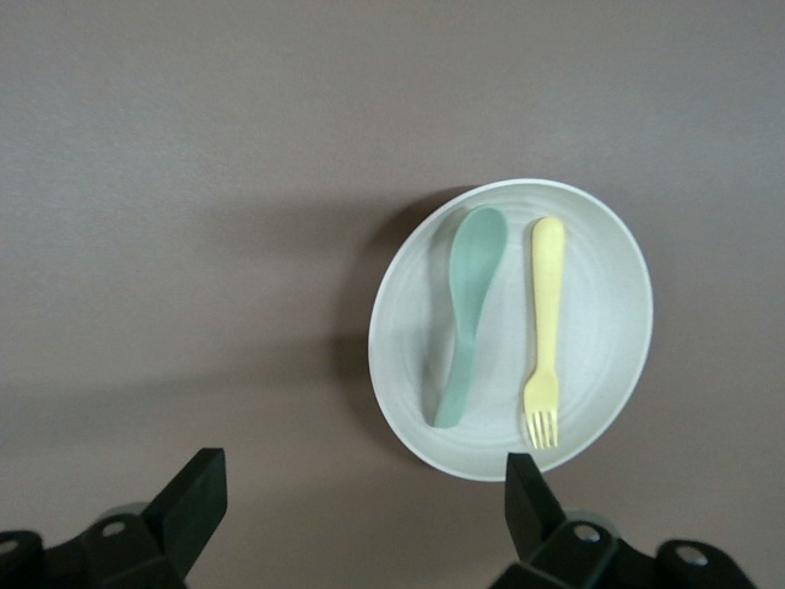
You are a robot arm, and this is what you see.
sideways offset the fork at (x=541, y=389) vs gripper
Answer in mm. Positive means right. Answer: 112
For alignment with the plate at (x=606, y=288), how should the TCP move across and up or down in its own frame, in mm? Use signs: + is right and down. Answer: (158, -55)
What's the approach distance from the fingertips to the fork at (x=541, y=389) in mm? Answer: 170
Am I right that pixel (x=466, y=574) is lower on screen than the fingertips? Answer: yes
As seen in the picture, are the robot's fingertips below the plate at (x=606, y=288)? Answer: yes
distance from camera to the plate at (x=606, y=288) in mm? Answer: 335
